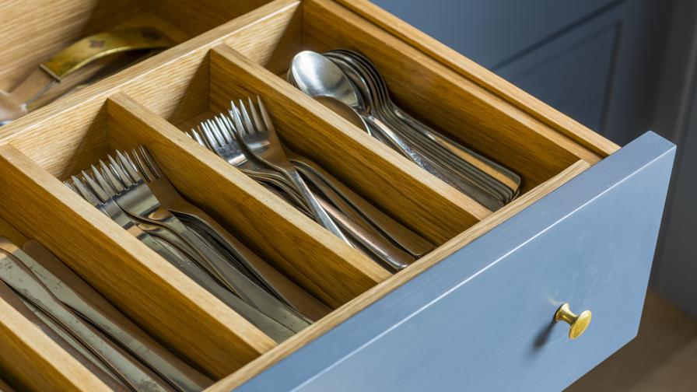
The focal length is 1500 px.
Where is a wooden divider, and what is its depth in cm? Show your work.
Pixel: (345, 151)
Edges: (210, 60), (464, 228)
Apparent span = √((464 - 210)² + (228 - 60)²) = 305 px
Physical span ≈ 19.5 cm
Distance = focal length × physical span / apparent span = 1500 × 19.5 / 305 = 95.9 cm
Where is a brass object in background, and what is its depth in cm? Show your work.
Pixel: (103, 49)
Edges: (40, 66), (162, 33)
Apparent span = √((162 - 40)² + (66 - 33)²) = 126 px
Physical span ≈ 9.6 cm
Distance = focal length × physical span / apparent span = 1500 × 9.6 / 126 = 114.3 cm
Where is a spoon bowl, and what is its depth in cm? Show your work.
Pixel: (323, 79)
Edges: (292, 59), (364, 106)
Apparent span = √((364 - 292)² + (106 - 59)²) = 86 px
Physical span ≈ 5.9 cm
Distance = focal length × physical span / apparent span = 1500 × 5.9 / 86 = 102.9 cm
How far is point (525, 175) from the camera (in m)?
0.981
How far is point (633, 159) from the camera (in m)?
0.920
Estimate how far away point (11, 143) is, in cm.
94.2
